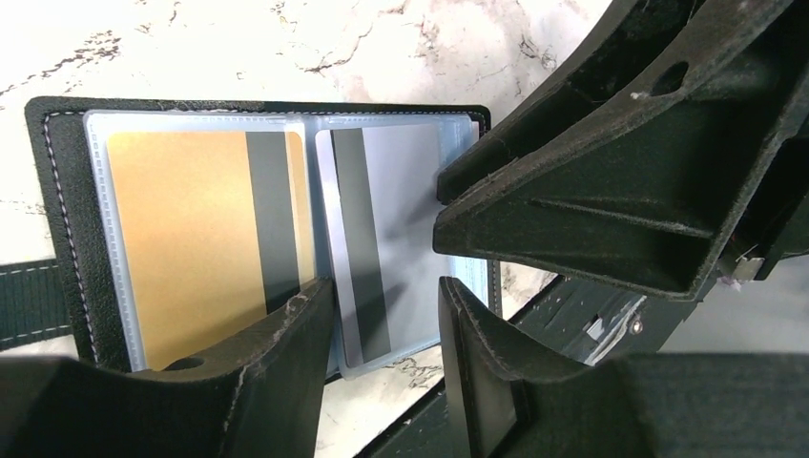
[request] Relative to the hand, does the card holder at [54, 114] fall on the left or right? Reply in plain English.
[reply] The card holder at [54, 114] is positioned to the gripper's left.
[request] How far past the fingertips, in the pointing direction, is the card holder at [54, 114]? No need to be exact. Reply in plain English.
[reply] In the gripper's forward direction, the gap from the tips to the card holder at [54, 114] measures 1cm.
